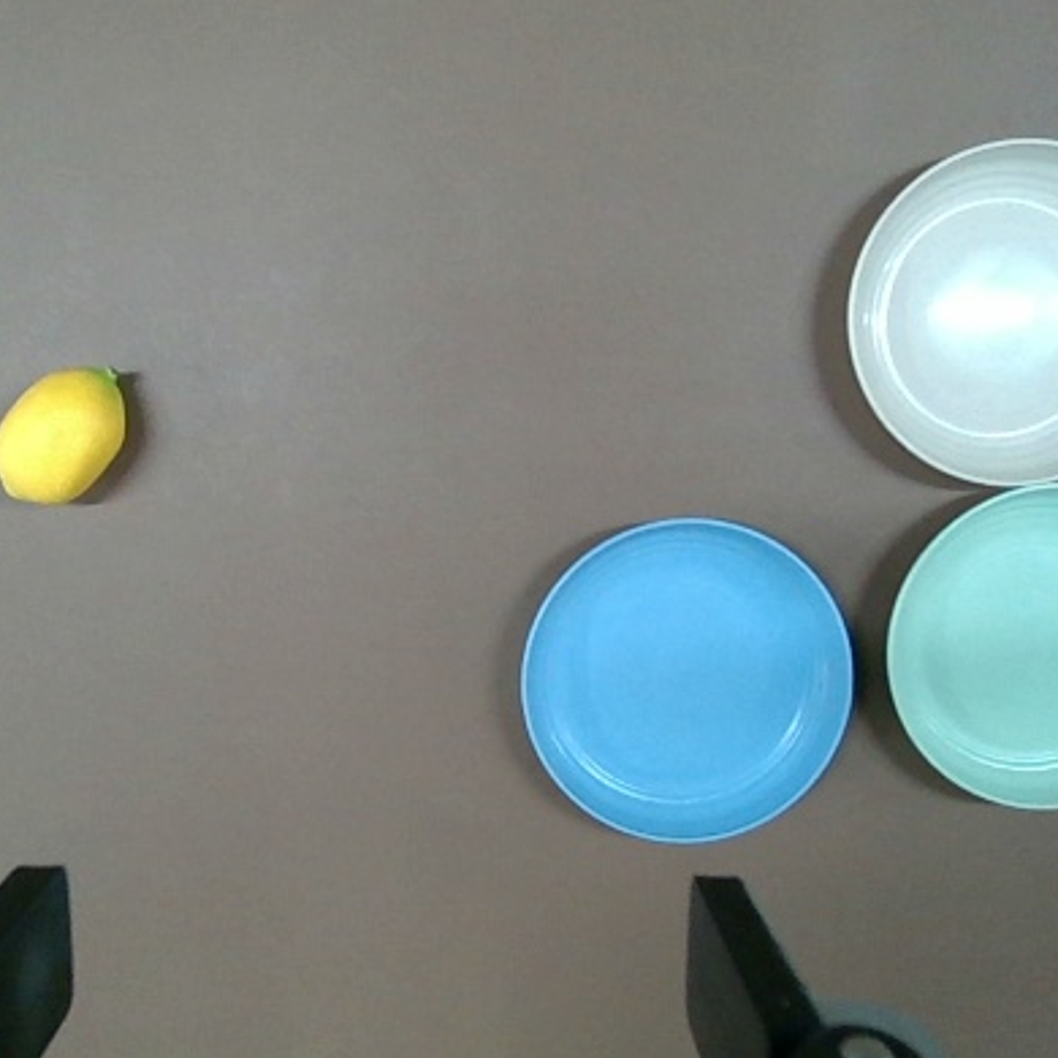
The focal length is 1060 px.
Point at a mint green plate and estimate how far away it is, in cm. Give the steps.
Position in the image: (1056, 619)
Edge pixels: (1055, 486), (1055, 807)
Size in the image = 807 - 486 = 321 px
Actual size ~ 19.4 cm
Depth = focal length * actual size / size in the image = 1060 * 19.4 / 321 = 64.1 cm
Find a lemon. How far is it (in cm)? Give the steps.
Position in the image: (63, 435)
Edge pixels: (58, 373), (58, 503)
Size in the image = 503 - 373 = 130 px
Actual size ~ 7.5 cm
Depth = focal length * actual size / size in the image = 1060 * 7.5 / 130 = 61.2 cm
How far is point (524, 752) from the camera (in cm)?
66.0
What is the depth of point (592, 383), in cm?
63.7
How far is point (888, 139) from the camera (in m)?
0.618
